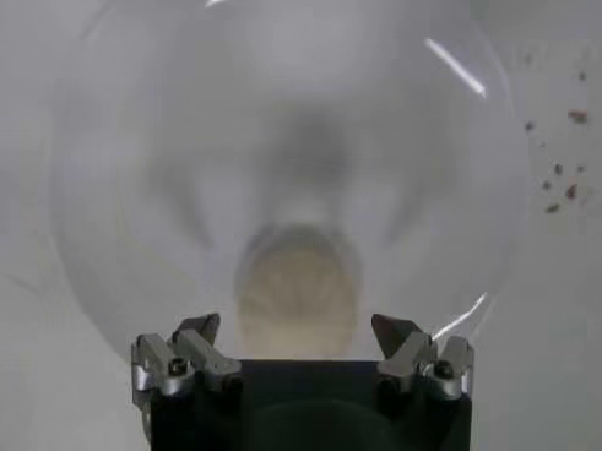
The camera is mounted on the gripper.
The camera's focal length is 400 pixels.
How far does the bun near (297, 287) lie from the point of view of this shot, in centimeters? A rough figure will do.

Approx. 29 centimeters.

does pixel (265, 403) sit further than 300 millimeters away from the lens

Nope.

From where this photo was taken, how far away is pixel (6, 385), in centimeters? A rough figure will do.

Approx. 27 centimeters.

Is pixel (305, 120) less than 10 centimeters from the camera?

Nope.

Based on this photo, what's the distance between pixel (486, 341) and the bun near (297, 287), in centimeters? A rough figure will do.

Approx. 15 centimeters.

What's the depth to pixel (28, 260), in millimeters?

Approx. 265 millimeters.

